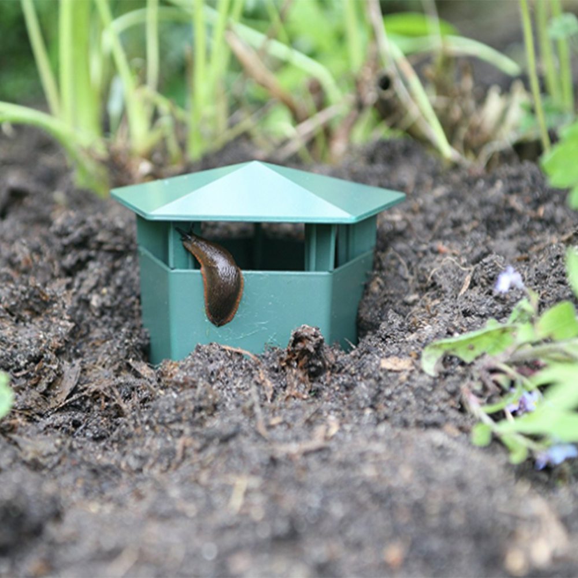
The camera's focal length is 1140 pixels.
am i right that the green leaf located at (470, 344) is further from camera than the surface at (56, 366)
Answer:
nope
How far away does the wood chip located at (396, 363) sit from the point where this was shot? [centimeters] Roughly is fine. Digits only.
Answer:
45
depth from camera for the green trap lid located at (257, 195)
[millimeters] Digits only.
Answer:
488
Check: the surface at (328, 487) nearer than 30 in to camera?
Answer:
yep
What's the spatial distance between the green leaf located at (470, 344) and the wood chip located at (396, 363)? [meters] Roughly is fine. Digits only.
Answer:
0.03
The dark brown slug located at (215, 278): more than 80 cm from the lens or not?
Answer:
nope
